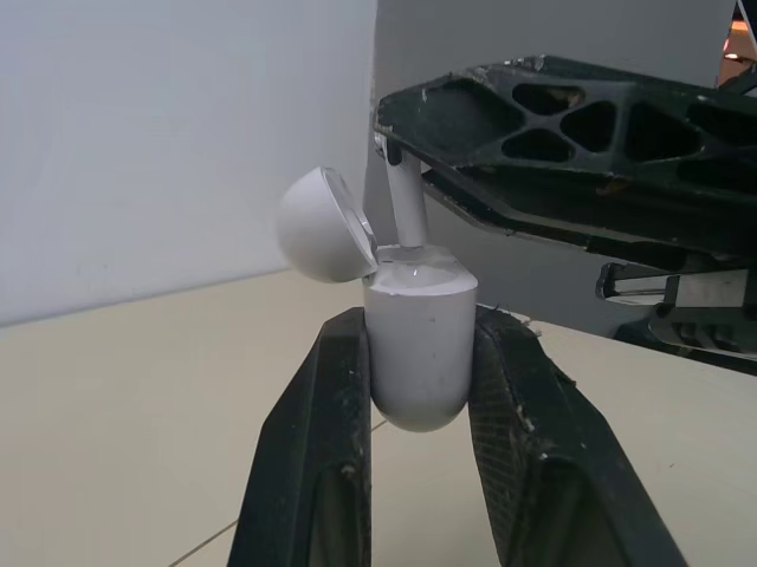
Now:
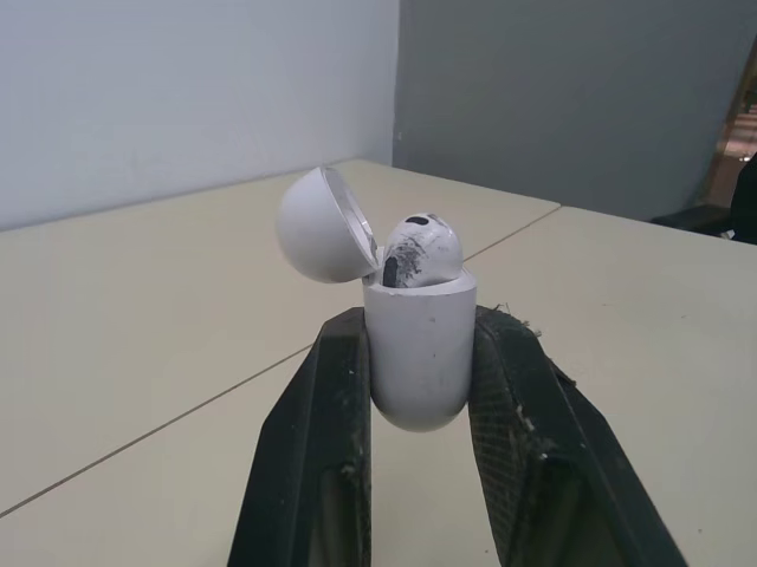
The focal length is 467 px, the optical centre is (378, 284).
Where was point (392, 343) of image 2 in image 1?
moved
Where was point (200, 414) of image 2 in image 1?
out of view
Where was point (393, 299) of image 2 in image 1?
moved
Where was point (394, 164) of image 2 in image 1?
hidden
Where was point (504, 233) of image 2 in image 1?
hidden
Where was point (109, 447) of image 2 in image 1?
out of view
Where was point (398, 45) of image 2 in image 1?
[363, 156]
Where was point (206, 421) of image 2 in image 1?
out of view
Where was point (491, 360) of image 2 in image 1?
on the gripper
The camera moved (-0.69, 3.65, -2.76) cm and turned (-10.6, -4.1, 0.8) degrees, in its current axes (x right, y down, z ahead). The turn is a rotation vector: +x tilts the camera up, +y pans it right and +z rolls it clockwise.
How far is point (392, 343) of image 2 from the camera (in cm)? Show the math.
In image 1: it moved, so can't triangulate
Depth: about 7.7 cm
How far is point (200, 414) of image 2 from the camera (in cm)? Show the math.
In image 1: out of view, so can't triangulate
Depth: about 25.0 cm
